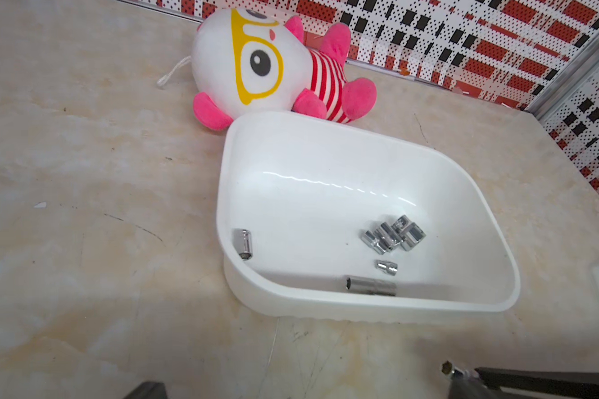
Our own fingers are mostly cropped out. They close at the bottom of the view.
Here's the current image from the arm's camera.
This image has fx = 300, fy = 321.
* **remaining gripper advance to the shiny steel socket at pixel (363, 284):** 6.0 inches.
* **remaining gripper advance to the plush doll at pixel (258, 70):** 10.0 inches.
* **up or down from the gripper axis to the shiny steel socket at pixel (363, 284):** Down.
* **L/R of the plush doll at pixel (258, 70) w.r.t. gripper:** Left.
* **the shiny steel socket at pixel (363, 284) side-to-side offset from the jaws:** 2.0 inches right.
